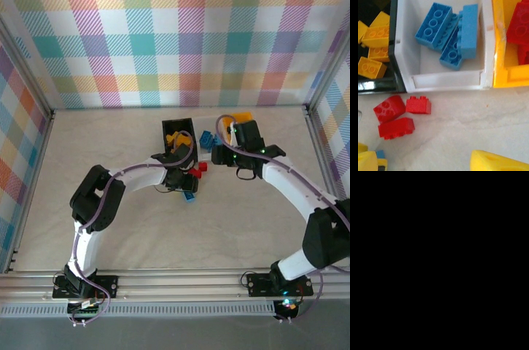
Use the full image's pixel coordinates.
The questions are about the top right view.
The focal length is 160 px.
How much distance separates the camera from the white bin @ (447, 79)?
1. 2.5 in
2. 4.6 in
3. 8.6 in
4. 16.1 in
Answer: 3
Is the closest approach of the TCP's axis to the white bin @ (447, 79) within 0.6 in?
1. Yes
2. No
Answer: 2
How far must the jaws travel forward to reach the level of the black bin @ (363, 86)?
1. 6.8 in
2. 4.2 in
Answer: 1
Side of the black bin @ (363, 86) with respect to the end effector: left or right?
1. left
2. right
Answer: 1
